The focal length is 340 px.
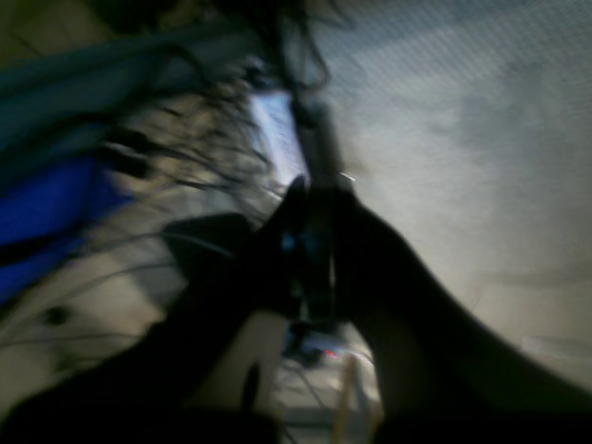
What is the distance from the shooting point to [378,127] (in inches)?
9.12

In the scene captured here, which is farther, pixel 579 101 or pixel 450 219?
pixel 450 219

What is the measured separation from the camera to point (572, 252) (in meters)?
0.238

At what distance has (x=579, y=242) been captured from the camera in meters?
0.232

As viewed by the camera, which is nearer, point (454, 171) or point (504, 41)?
point (504, 41)

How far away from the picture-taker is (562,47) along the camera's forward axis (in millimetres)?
179

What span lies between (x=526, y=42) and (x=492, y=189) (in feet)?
0.307

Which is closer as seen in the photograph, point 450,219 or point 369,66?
point 369,66

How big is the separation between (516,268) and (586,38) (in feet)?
0.538

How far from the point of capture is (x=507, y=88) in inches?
7.78

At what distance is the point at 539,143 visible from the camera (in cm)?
20.8

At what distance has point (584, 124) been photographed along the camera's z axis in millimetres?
195

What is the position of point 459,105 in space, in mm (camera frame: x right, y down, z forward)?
(106, -75, 210)

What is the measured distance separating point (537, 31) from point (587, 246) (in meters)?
0.159

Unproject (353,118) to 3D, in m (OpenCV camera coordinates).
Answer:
(0.041, -0.072, 0.233)

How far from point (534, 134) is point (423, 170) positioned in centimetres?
7.2

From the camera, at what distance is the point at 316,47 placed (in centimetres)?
21.3

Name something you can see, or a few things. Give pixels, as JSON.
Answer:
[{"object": "blue panel", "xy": [11, 240]}]
